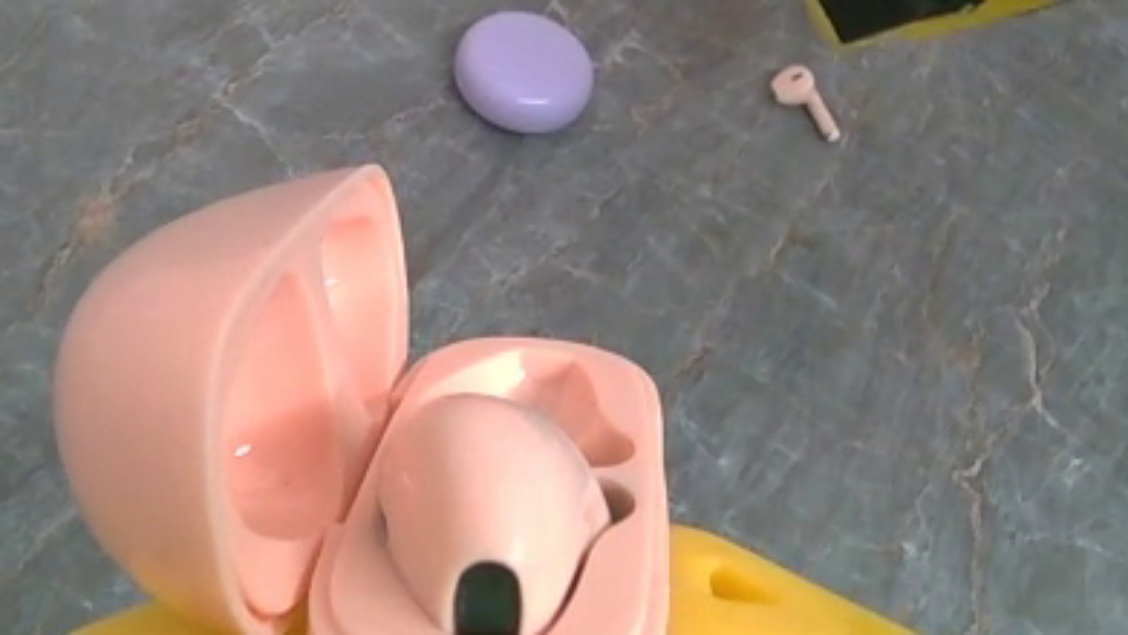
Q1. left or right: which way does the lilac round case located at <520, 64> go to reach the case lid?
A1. left

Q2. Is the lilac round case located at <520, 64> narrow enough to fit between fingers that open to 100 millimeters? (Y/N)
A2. Y

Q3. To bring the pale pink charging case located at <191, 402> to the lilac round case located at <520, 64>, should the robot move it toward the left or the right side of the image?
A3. right

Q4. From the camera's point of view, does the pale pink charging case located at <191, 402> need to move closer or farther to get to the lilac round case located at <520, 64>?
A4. farther

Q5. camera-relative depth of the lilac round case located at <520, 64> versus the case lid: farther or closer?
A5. farther

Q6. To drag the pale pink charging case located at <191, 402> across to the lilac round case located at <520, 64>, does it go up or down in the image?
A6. up

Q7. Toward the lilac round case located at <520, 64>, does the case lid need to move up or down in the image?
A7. up

